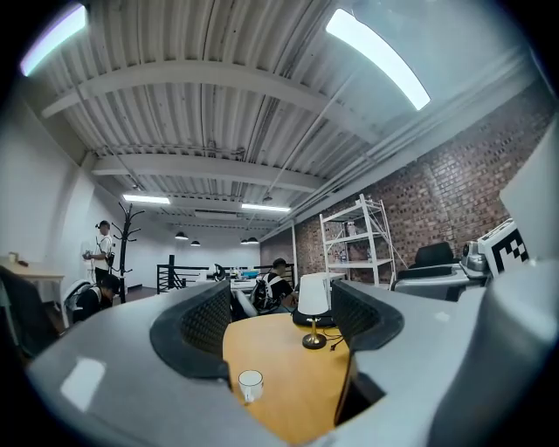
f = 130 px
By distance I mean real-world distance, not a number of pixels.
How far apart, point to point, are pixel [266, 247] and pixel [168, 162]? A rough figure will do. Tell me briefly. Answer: Estimated: 480 cm.
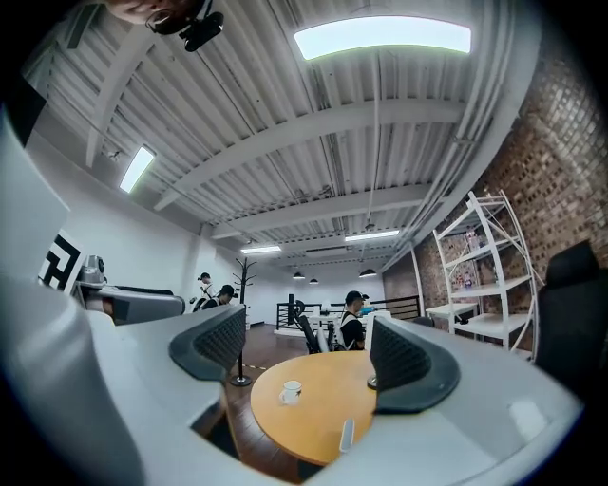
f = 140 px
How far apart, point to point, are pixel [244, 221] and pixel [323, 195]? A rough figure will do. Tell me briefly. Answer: Estimated: 182 cm.
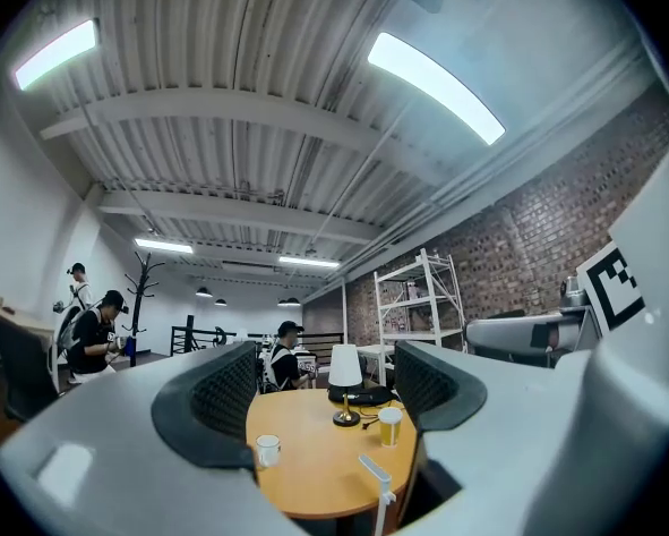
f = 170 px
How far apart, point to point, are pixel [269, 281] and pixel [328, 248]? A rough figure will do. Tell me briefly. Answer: Estimated: 214 cm.
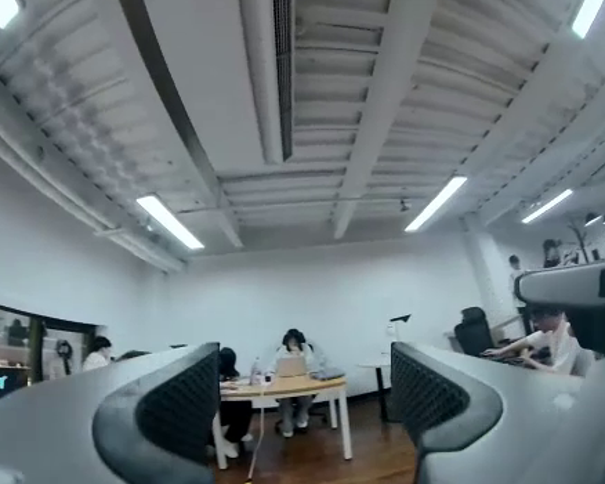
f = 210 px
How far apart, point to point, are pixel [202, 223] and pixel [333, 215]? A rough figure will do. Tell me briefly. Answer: Estimated: 192 cm.
